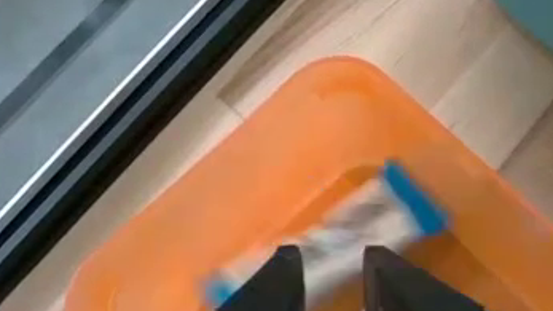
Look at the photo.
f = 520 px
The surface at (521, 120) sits 207 mm from the camera.
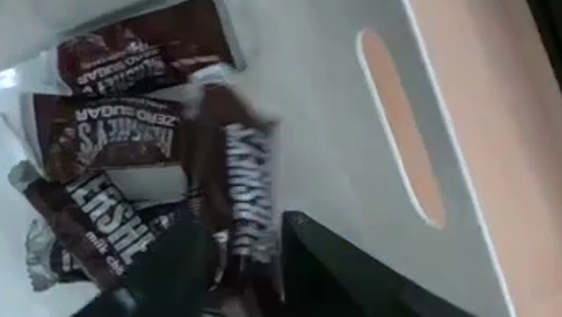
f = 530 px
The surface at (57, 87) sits 165 mm from the camera.
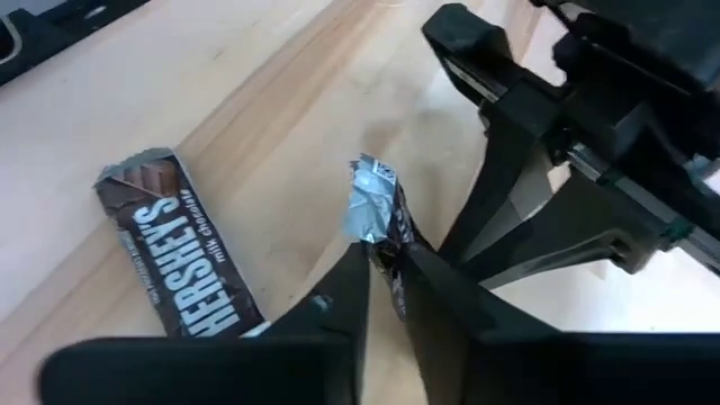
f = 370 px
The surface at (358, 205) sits 103 mm from the camera.
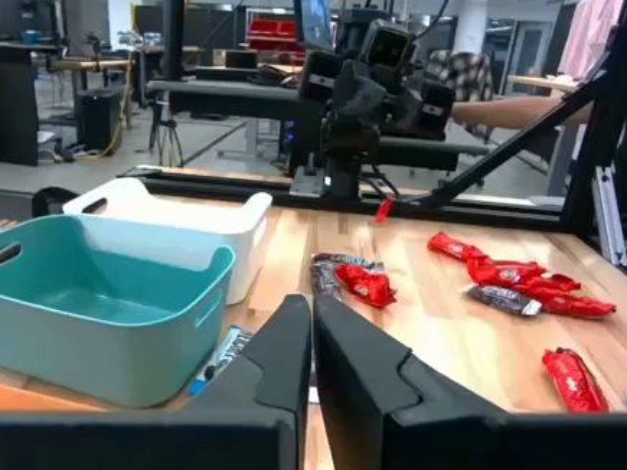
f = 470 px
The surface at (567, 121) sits 740 mm from the camera.
